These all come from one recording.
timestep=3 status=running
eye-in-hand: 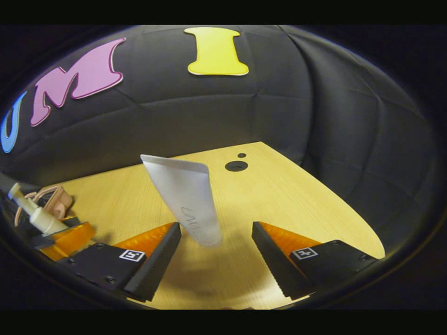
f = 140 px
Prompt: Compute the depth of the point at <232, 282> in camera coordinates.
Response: 0.097 metres

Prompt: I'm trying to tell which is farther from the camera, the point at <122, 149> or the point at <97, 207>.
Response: the point at <122, 149>

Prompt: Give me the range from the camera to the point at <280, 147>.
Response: 0.514 metres

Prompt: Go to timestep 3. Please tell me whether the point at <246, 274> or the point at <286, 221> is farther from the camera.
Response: the point at <286, 221>

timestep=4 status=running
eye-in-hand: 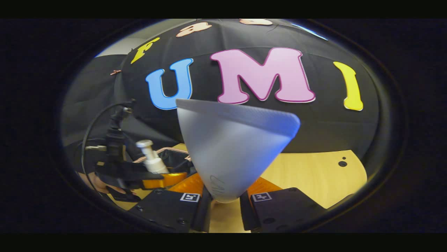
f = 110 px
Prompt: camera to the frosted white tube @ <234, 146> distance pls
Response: 0.050 metres

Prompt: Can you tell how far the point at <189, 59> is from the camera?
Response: 0.329 metres

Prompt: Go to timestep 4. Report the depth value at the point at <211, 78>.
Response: 0.364 metres

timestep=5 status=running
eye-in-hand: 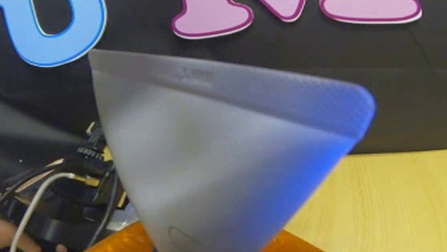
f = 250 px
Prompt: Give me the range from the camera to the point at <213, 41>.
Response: 0.350 metres

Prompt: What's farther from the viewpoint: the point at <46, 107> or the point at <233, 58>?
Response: the point at <46, 107>

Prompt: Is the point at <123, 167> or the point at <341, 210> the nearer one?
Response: the point at <123, 167>

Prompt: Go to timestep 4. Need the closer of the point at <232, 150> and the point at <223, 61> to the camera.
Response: the point at <232, 150>

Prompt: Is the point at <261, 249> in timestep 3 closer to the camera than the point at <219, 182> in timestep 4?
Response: nope

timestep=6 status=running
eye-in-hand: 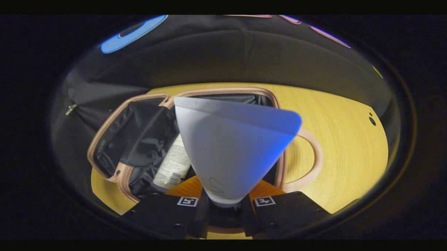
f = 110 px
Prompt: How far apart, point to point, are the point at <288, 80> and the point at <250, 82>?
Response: 0.140 metres

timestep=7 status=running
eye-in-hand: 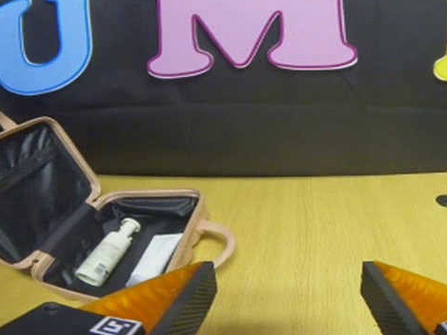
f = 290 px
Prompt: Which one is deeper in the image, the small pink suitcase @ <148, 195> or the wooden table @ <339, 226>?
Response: the small pink suitcase

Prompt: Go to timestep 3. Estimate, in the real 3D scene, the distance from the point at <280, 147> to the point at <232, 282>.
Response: 0.519 metres

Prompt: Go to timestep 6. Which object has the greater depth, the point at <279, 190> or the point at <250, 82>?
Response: the point at <250, 82>

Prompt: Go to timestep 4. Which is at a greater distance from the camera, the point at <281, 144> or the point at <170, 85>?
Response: the point at <170, 85>

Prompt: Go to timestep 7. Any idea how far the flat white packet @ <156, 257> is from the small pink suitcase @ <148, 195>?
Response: 0.162 metres

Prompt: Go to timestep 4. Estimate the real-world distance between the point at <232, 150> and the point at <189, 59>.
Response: 0.508 metres

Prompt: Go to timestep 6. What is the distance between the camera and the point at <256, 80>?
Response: 0.340 metres

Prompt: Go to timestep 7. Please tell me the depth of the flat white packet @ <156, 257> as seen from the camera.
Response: 0.431 metres

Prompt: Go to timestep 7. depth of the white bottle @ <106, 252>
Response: 0.423 metres

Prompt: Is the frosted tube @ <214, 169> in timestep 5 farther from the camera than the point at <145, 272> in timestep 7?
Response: nope

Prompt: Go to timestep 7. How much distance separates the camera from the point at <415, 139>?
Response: 0.490 metres

